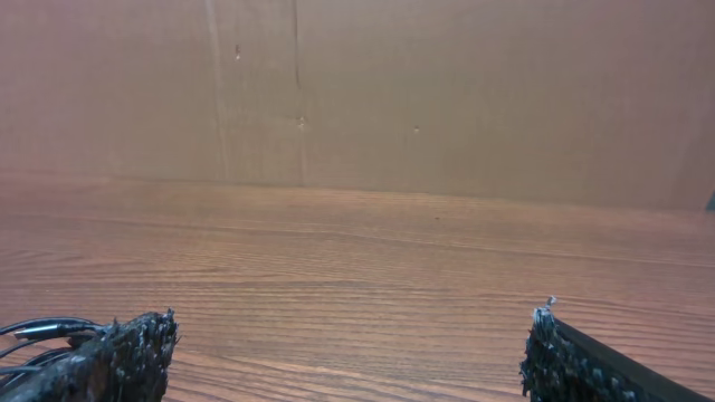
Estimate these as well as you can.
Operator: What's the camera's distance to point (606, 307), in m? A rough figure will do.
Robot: approx. 0.37 meters
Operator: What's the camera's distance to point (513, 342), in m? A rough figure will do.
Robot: approx. 0.33 meters
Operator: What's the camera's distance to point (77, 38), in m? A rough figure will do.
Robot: approx. 0.60 meters
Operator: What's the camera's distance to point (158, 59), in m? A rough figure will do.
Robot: approx. 0.60 meters
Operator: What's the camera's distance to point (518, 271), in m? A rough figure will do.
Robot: approx. 0.42 meters
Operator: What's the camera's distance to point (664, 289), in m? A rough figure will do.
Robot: approx. 0.40 meters
